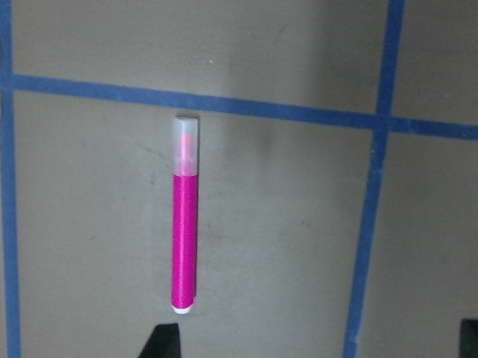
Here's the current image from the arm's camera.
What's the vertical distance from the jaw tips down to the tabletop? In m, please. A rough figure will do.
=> 0.15 m
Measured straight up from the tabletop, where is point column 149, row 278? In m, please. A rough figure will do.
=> 0.00 m
